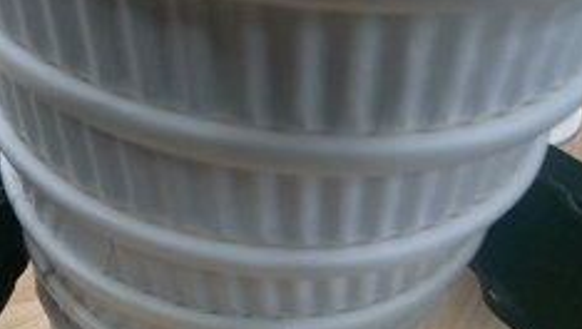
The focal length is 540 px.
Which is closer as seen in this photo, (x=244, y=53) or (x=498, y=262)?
(x=244, y=53)

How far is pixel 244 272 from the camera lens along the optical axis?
0.176 ft

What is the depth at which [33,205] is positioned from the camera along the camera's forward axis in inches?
2.47

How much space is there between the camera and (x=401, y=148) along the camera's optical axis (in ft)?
0.155

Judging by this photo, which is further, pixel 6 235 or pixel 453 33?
pixel 6 235

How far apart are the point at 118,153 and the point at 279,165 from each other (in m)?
0.015

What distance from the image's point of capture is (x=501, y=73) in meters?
0.046

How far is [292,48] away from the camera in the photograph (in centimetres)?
4.0

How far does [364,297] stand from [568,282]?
0.031 meters

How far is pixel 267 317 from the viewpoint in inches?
2.40

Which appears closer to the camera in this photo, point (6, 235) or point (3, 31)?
point (3, 31)

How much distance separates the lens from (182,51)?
0.040 meters

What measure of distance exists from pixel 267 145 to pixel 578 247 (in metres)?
0.051

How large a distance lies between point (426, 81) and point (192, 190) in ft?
0.072

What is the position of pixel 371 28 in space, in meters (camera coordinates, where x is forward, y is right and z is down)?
(0.039, 0.006, -0.010)

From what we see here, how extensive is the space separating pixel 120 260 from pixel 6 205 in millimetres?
34

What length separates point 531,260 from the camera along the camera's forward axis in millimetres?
83

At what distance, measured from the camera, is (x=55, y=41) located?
4.2 centimetres

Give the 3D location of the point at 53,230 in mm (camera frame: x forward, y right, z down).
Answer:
(61, -28, 8)

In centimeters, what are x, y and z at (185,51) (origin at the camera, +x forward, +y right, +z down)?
(4.0, -0.8, -0.9)
